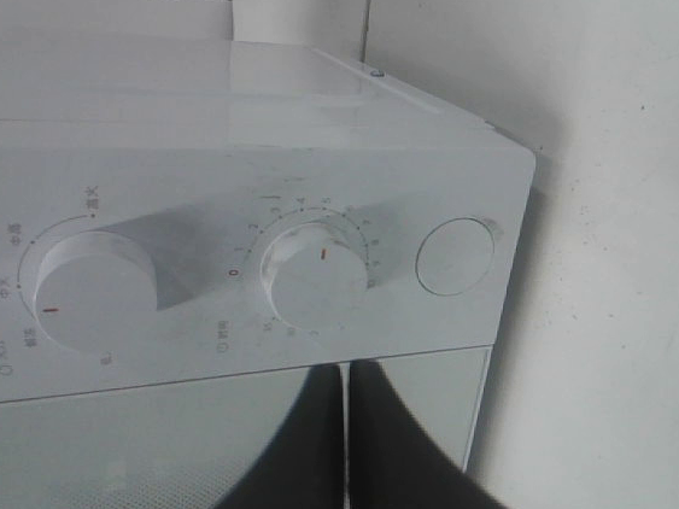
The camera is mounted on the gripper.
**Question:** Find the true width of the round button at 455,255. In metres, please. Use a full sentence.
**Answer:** The real-world width of the round button at 455,255 is close to 0.034 m.

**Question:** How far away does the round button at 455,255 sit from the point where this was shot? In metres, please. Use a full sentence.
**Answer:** In camera coordinates, the round button at 455,255 has a depth of 0.242 m.

